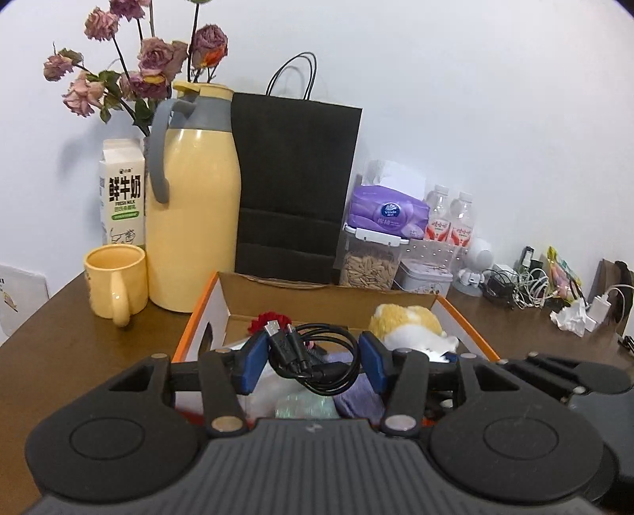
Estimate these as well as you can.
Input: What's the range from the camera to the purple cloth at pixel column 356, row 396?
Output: 0.226 metres from the camera.
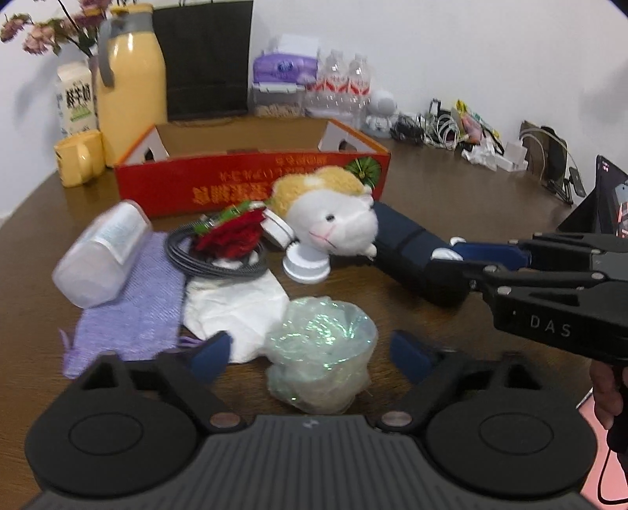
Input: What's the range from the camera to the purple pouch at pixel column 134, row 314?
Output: 0.181 metres from the camera.
